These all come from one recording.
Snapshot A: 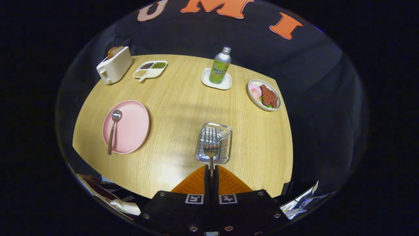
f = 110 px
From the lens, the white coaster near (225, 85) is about forty-five centimetres away.
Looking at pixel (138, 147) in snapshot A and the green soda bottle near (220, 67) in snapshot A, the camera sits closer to pixel (138, 147) in snapshot A.
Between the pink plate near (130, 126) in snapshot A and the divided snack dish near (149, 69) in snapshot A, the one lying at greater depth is the divided snack dish.
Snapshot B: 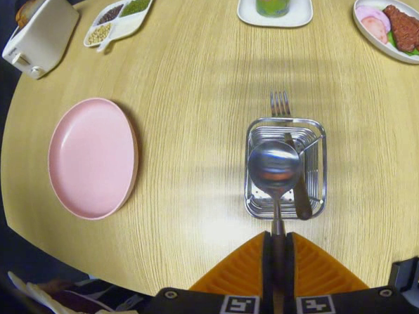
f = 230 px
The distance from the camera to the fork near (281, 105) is thirty centimetres.
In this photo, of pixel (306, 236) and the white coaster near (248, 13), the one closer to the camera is pixel (306, 236).
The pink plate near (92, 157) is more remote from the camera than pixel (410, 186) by twelve centimetres.
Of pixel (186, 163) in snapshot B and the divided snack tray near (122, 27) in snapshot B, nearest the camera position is pixel (186, 163) in snapshot B.
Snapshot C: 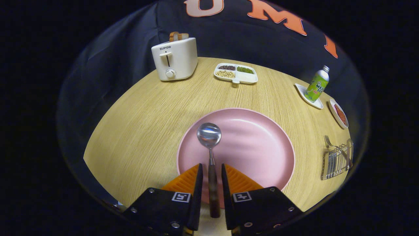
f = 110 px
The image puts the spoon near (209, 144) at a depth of eighteen centimetres.
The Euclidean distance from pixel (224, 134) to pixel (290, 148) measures thirteen centimetres.
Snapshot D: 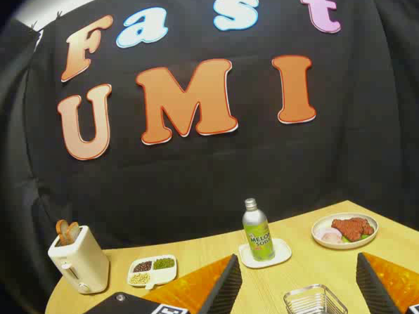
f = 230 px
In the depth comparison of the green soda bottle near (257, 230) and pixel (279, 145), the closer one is the green soda bottle near (257, 230).
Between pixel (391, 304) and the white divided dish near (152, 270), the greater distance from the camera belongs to the white divided dish near (152, 270).
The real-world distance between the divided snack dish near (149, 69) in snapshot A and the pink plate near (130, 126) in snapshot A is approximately thirty-two centimetres.
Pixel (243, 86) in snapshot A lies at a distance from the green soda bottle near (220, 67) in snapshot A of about eighteen centimetres.
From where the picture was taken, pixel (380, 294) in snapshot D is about six centimetres away.
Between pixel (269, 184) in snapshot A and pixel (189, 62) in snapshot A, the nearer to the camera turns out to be pixel (269, 184) in snapshot A.
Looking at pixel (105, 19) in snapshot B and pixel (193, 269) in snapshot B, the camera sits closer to pixel (193, 269) in snapshot B.
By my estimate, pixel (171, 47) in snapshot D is seventy-eight centimetres from the camera.
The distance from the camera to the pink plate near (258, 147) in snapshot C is eighteen centimetres.
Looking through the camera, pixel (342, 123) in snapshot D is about eighty centimetres away.
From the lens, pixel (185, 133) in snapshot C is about seventeen centimetres away.
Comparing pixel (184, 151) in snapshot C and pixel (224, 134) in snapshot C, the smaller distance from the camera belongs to pixel (184, 151) in snapshot C.
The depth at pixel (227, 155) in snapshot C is eighteen centimetres.
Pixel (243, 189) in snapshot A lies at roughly eight centimetres from the camera.
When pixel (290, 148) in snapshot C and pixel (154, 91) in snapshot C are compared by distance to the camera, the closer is pixel (290, 148) in snapshot C.
